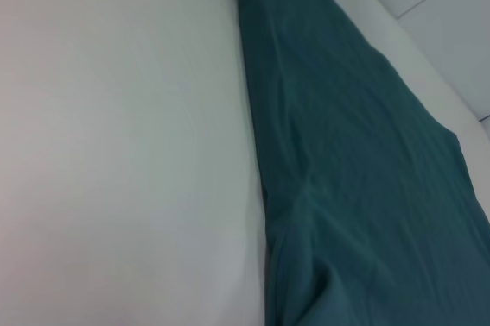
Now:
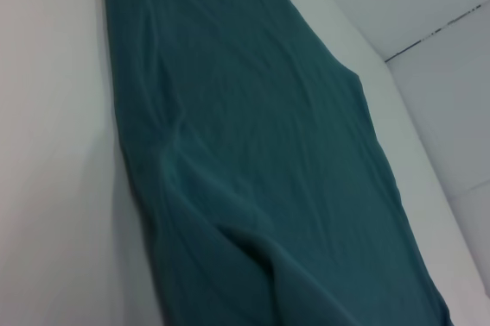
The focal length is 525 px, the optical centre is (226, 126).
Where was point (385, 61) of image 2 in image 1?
[480, 120]
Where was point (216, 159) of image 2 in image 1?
[337, 207]
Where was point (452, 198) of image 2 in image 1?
out of view
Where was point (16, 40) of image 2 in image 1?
[192, 102]
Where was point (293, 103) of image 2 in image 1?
[397, 159]
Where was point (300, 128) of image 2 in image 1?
[404, 183]
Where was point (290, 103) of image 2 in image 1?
[394, 159]
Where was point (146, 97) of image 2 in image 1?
[282, 150]
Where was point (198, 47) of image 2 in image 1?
[315, 106]
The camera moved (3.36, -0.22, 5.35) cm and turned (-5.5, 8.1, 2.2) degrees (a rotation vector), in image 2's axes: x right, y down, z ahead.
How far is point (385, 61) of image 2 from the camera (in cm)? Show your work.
In image 1: (480, 120)
Lens distortion: small
Without the rotation = (480, 120) rotated by (5.5, -8.1, -2.2) degrees = (394, 63)
Disparity in x = 394 - 385 = 9 px, too small to triangulate
Depth ≈ 124.0 cm
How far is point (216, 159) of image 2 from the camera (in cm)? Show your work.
In image 1: (337, 207)
Lens distortion: small
Without the rotation = (337, 207) rotated by (5.5, -8.1, -2.2) degrees = (262, 152)
Disparity in x = 262 - 216 = 46 px
Pixels from centre = 262 - 226 = 36 px
Depth = (focal length · move right - pixels from centre · move ahead) / disparity = (525 · 3.36 - 36 · 5.35) / 46 = (1764 - 192.6) / 46 = 1571.4 / 46 = 34.2 cm
